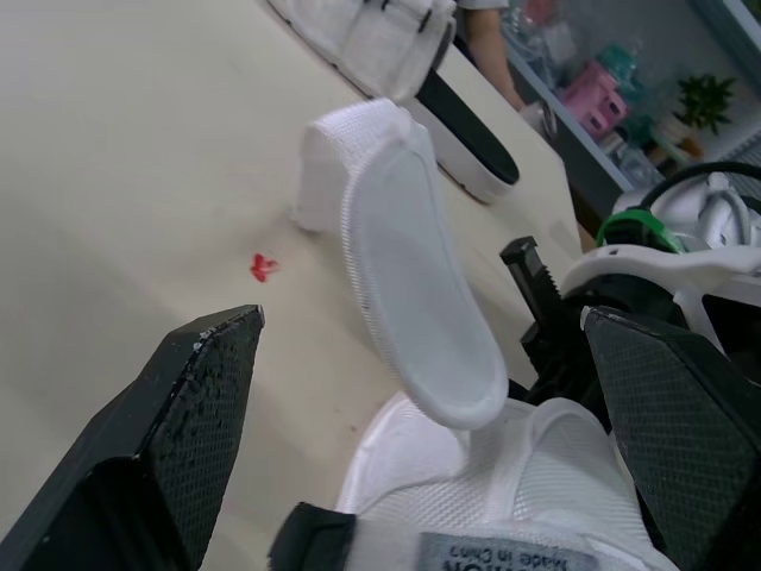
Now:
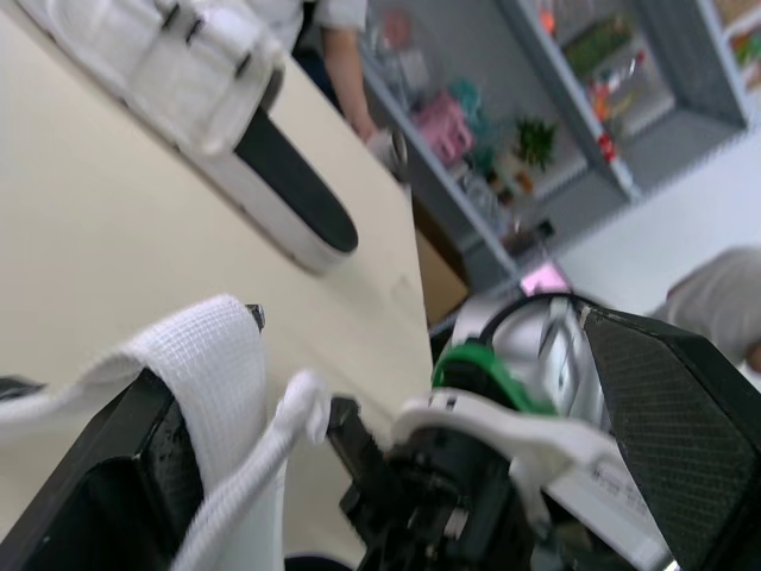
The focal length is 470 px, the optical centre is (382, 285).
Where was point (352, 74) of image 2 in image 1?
[496, 54]
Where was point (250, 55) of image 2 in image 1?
[430, 11]
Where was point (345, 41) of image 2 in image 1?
[488, 22]
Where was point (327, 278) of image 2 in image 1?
[493, 208]
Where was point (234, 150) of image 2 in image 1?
[416, 96]
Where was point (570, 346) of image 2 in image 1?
[733, 212]
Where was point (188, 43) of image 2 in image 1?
[383, 9]
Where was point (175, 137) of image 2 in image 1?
[371, 89]
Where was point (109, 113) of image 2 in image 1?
[327, 73]
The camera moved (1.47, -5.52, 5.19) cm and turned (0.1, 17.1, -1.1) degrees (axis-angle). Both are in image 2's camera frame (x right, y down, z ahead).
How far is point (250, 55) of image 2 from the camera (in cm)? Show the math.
In image 1: (430, 11)
Lens distortion: small
With the camera's turn undone = (430, 11) rotated by (-0.1, -17.1, 1.1) degrees = (294, 8)
Shift in y = 8 - 55 = -47 px
Pixels from centre = 8 - 285 = -277 px
Depth = (focal length * move down - pixels from centre * move ahead) / shift = (470 * (-5.52) - (-277) * 5.19) / (-47) = (-2594.4 - (-1437.63)) / (-47) = -1156.77 / (-47) = 24.6 cm
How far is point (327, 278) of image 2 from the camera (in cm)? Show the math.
In image 1: (493, 208)
Lens distortion: small
With the camera's turn undone = (493, 208) rotated by (-0.1, -17.1, 1.1) degrees = (352, 212)
Shift in y = 212 - 278 = -66 px
Pixels from centre = 212 - 285 = -73 px
Depth = (focal length * move down - pixels from centre * move ahead) / shift = (470 * (-5.52) - (-73) * 5.19) / (-66) = (-2594.4 - (-378.87)) / (-66) = -2215.53 / (-66) = 33.6 cm
